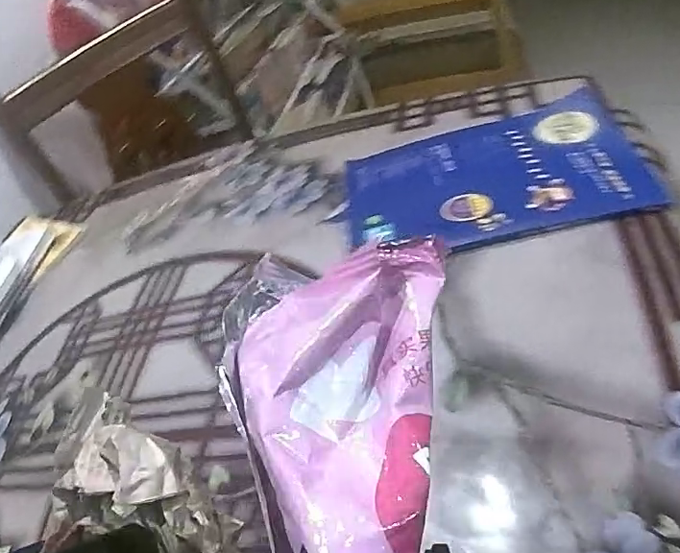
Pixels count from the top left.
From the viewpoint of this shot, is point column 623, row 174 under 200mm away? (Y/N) N
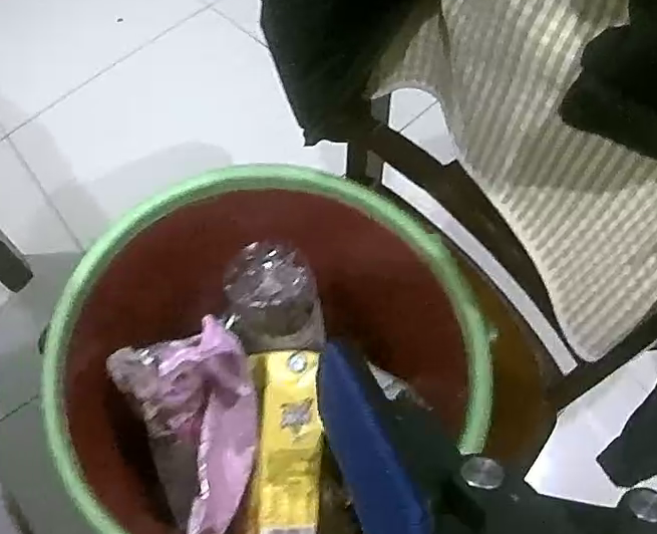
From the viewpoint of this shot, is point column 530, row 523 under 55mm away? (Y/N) N
